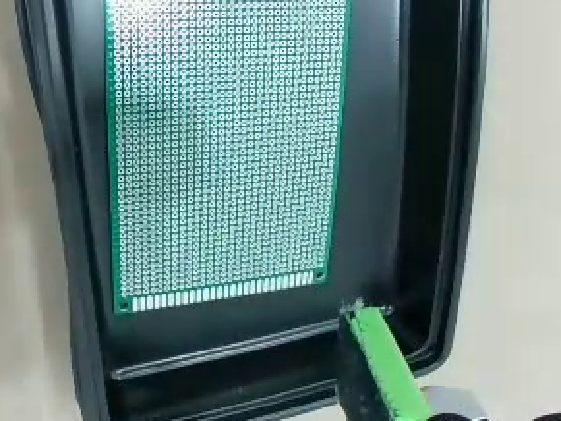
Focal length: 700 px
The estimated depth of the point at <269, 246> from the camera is 9.8 in.
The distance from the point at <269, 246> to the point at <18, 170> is 3.6 in.
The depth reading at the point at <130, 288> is 9.2 in.
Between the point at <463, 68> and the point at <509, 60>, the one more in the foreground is the point at <463, 68>.
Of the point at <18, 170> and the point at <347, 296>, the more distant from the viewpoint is the point at <347, 296>.
